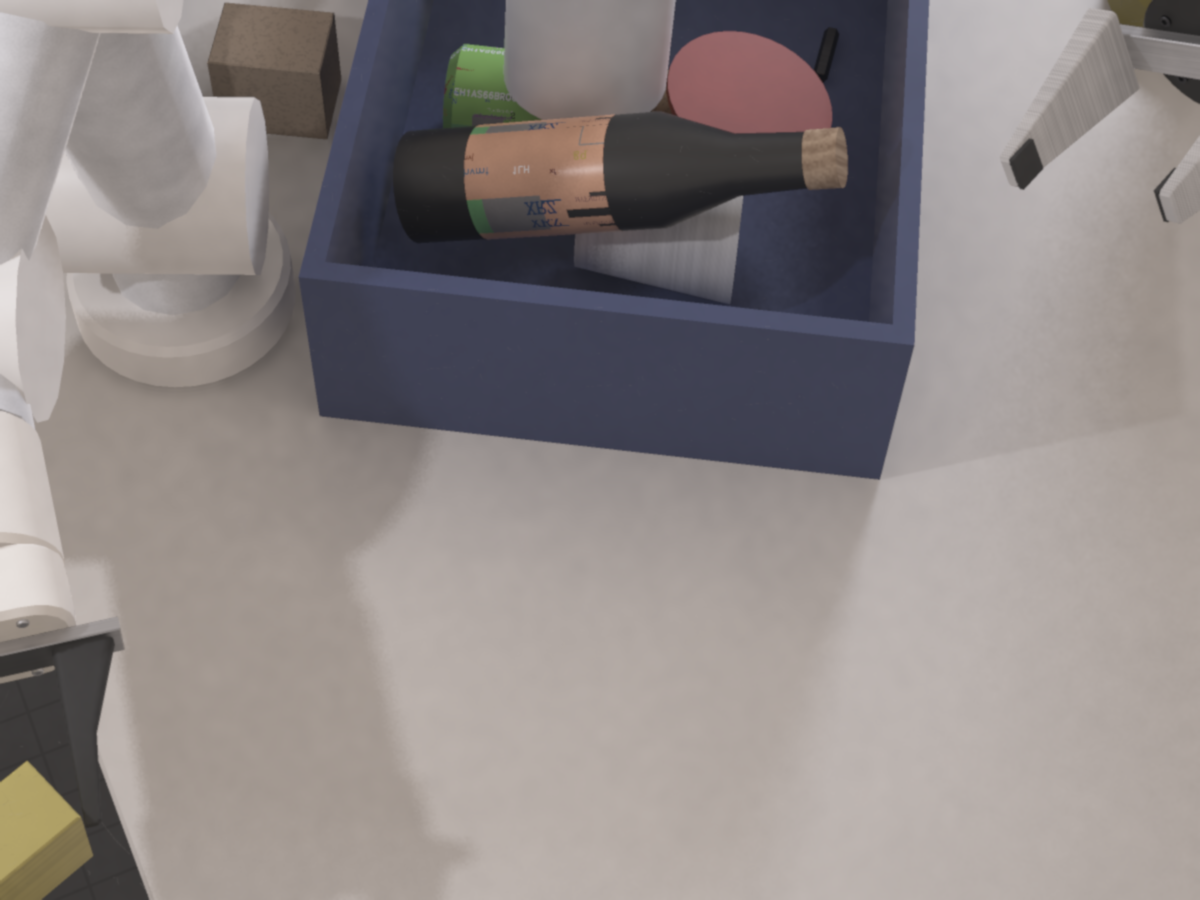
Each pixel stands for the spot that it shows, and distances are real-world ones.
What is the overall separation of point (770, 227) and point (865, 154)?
0.267ft

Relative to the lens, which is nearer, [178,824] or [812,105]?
[178,824]

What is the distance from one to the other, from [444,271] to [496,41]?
0.18 metres

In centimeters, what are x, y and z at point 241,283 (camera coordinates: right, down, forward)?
(-19.2, -8.9, 112.1)

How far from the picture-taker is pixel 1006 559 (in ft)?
3.54

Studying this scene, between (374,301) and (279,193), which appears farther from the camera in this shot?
(279,193)

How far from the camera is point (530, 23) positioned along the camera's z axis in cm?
107.8

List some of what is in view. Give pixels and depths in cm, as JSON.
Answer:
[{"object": "box", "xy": [279, 65], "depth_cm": 118.0}]

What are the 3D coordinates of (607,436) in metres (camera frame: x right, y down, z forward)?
(0.004, -0.007, 1.101)

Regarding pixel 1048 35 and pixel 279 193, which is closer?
pixel 279 193

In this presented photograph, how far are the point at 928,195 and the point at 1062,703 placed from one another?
0.33 metres

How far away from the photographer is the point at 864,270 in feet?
3.87

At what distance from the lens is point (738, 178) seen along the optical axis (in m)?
1.05

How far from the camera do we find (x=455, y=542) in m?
1.08

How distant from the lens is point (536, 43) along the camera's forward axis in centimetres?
108.3

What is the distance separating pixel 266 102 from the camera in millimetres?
1203

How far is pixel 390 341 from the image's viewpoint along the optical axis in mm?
1053

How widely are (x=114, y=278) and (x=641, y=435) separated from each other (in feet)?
0.97
